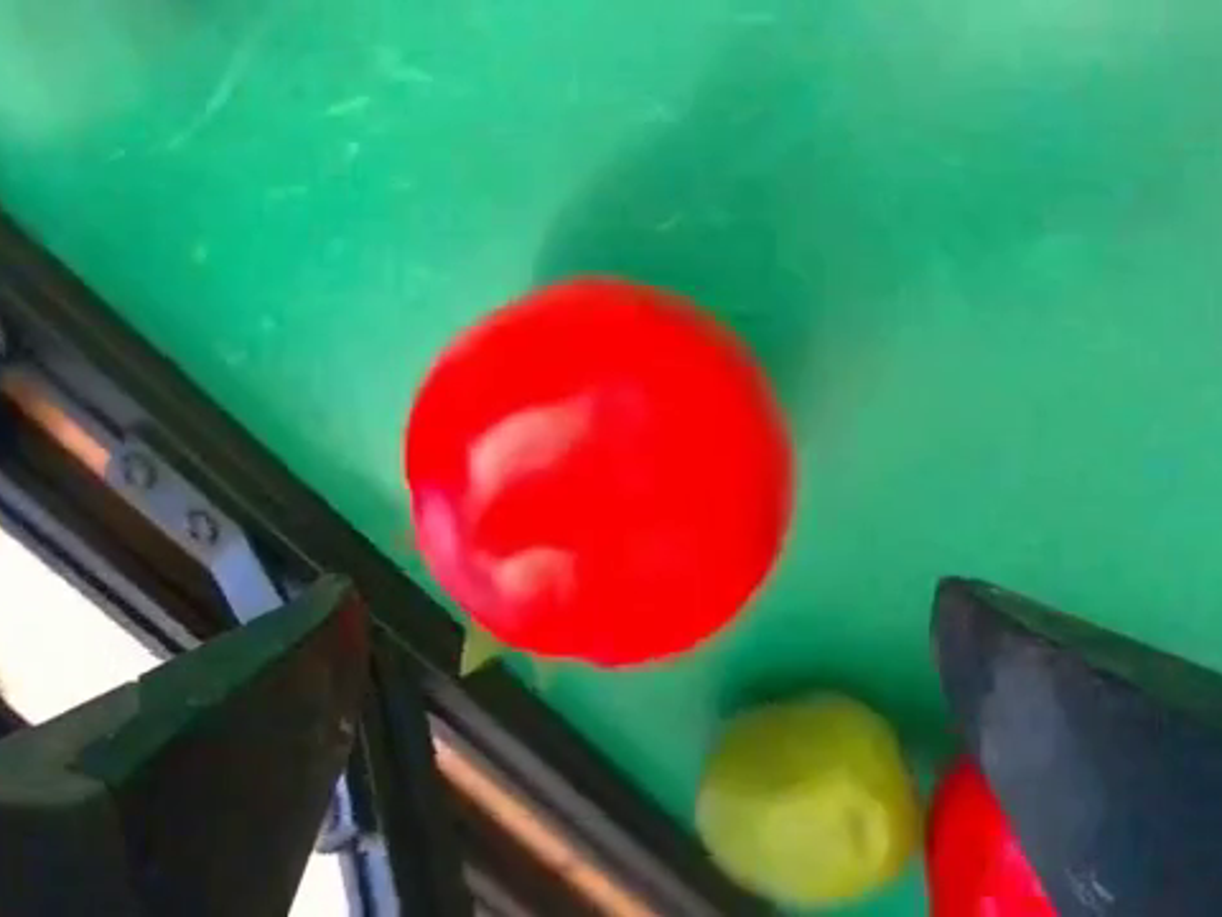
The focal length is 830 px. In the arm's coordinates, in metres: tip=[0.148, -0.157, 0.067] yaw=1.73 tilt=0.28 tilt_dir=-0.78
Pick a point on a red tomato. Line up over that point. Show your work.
Red tomato: pixel (599, 472)
Spot straight below the gripper: (673, 541)
Gap right in the image ~ -0.012 m
Gap up in the image ~ 0.010 m
Image right, in the arm's axes = (cos(yaw), sin(yaw)) = (cos(1.73), sin(1.73)) = (-0.159, 0.987)
Image up, in the arm's axes = (-sin(yaw), cos(yaw)) = (-0.987, -0.159)
Move = gap right * image right + gap up * image up = -0.012 * (-0.159, 0.987) + 0.010 * (-0.987, -0.159) = (-0.008, -0.013) m
Target = tip + move = (0.148, -0.157) + (-0.008, -0.013) = (0.140, -0.170) m
Distance to move = sqrt((-0.008)**2 + (-0.013)**2) = 0.015 m
Lined up to begin with (within 0.02 m)? 0.015 < 0.02, so yes
